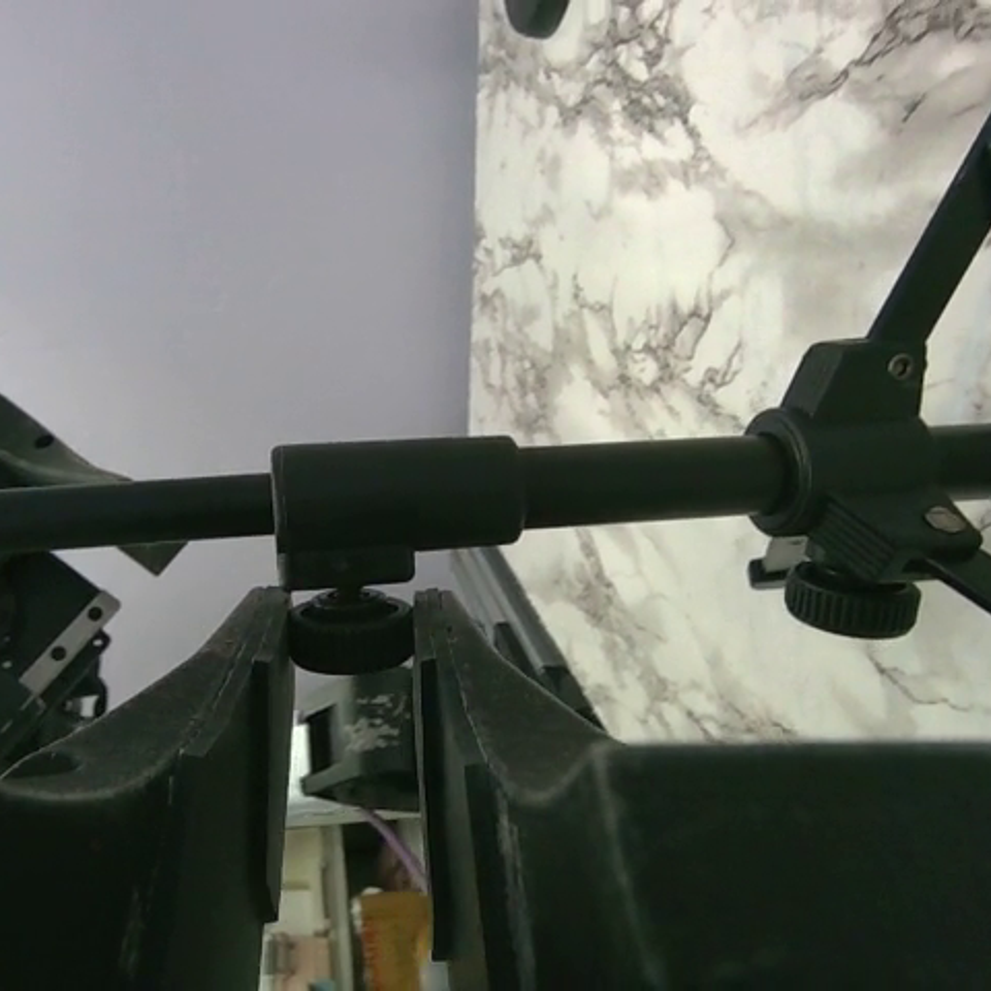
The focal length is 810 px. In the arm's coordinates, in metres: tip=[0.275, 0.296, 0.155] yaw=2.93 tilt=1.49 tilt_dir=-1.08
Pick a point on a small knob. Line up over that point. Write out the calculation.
Small knob: pixel (352, 636)
Where the gripper would land: (805, 592)
Gap right in the picture ≈ 0.024 m (as if seen from straight overhead; perspective puts the point's pixel left of the landing spot)
Gap up in the picture ≈ -0.001 m
Picture right, in the arm's axes = (cos(yaw), sin(yaw)) = (cos(2.93), sin(2.93)) = (-0.978, 0.210)
Picture up, in the arm's axes = (-sin(yaw), cos(yaw)) = (-0.210, -0.978)
Move = gap right · picture right + gap up · picture up = 0.024 · (-0.978, 0.210) + (-0.001) · (-0.210, -0.978) = (-0.023, 0.006) m
New position = tip + move = (0.275, 0.296) + (-0.023, 0.006) = (0.252, 0.302) m
Length of the move = √((-0.023)² + 0.006²) = 0.024 m
Already lined up (within 0.02 m)? 0.024 ≥ 0.02, so no
